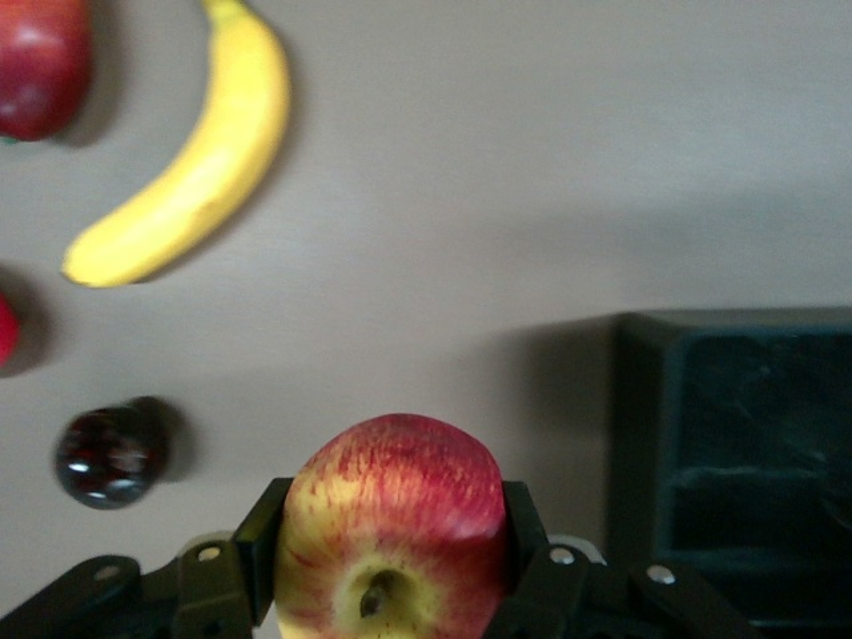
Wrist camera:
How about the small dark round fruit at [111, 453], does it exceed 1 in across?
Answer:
yes
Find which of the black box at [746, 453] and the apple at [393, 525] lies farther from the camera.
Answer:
black box
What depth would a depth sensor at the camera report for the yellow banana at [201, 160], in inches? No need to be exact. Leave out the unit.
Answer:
11
